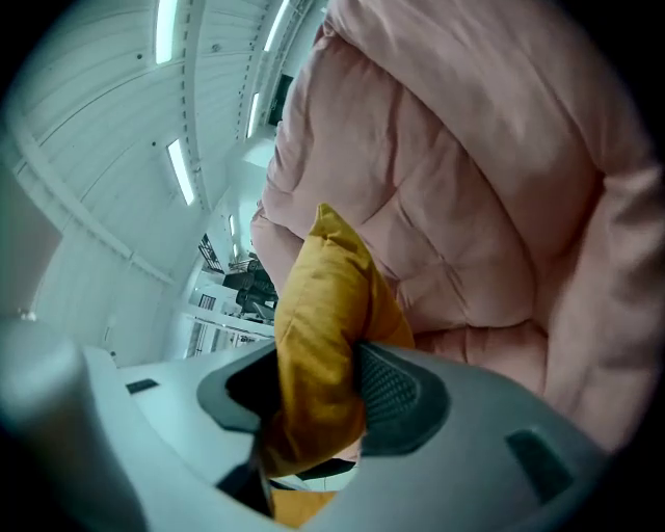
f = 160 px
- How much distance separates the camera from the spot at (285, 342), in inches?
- 3.0 in
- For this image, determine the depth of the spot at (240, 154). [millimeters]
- 3193 mm
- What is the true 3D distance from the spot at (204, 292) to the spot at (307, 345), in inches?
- 177.2 in
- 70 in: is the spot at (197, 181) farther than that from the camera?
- yes
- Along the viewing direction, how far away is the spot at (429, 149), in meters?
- 0.135 m
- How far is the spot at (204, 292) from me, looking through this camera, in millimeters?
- 3321 mm
